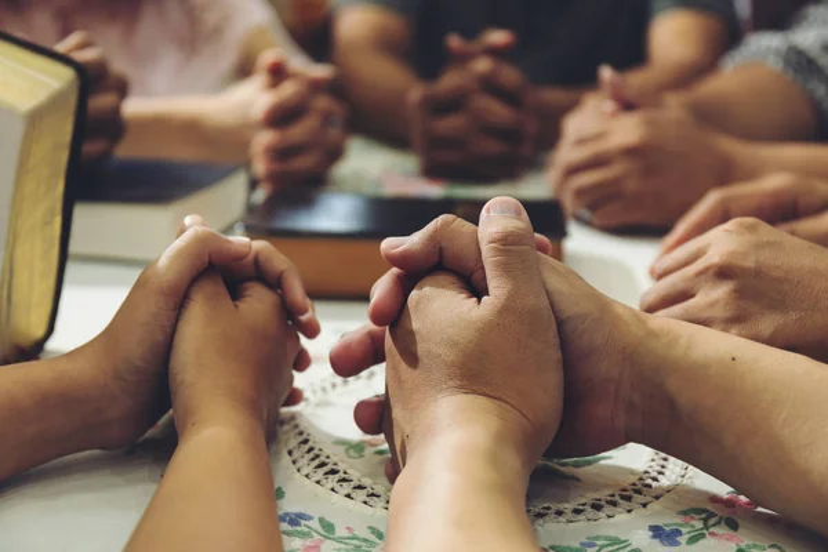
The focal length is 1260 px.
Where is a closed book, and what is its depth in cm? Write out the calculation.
Position in the image: (360, 231)
Edge pixels: (247, 233), (562, 214)
Size in the image = √((562 - 247)² + (233 - 214)²) = 316 px
Actual size ≈ 20.0 cm
Depth = focal length × actual size / size in the image = 1260 × 20.0 / 316 = 79.7 cm
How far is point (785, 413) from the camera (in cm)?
61.7
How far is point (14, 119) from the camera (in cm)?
66.9
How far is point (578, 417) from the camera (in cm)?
64.0
